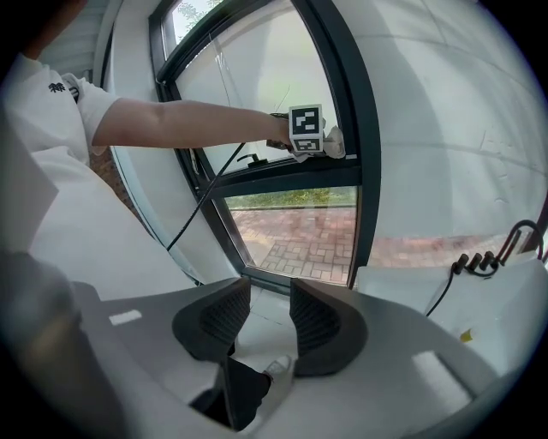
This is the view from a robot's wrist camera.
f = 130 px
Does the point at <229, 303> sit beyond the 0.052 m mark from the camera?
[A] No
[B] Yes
B

